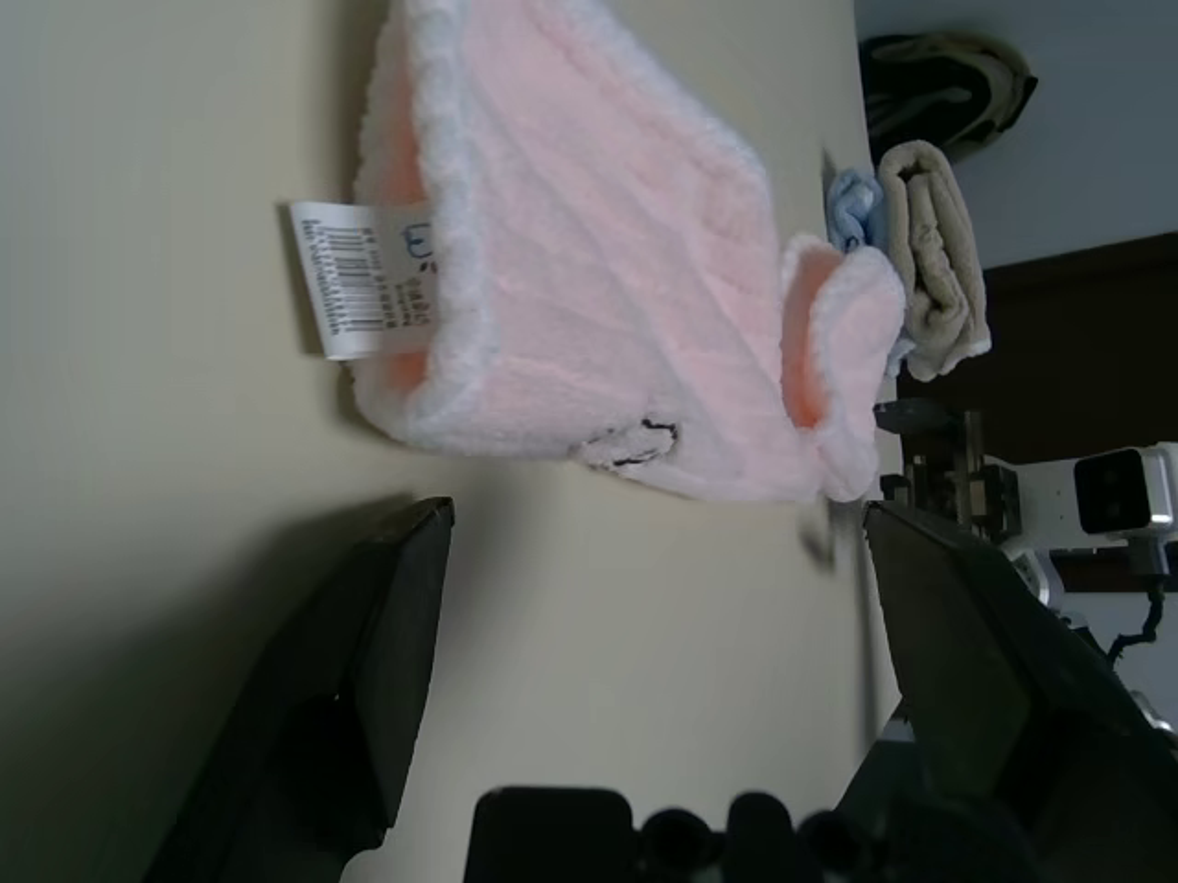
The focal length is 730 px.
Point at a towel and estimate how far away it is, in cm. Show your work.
Pixel: (930, 230)
Edge pixels: (922, 142), (946, 371)
Span in the image = √((946 - 922)² + (371 - 142)²) = 230 px
Actual span ≈ 17.1 cm
Distance = focal length × actual span / span in the image = 730 × 17.1 / 230 = 54.3 cm
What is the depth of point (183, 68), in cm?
9.9
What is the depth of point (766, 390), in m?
0.24
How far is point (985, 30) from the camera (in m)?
1.99
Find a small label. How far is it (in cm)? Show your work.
Pixel: (370, 265)
Edge pixels: (359, 207), (376, 353)
Span in the image = √((376 - 359)² + (353 - 207)²) = 147 px
Actual span ≈ 2.4 cm
Distance = focal length × actual span / span in the image = 730 × 2.4 / 147 = 11.9 cm
